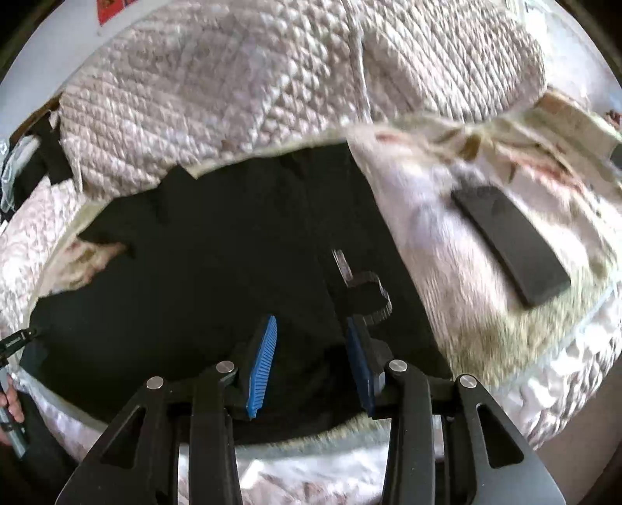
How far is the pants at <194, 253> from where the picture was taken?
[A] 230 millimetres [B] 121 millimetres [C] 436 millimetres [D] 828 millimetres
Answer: [A]
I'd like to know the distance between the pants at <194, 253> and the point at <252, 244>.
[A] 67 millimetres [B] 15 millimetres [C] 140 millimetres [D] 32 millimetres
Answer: [A]
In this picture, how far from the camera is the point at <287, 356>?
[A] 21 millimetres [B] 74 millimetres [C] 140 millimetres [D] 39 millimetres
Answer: [C]
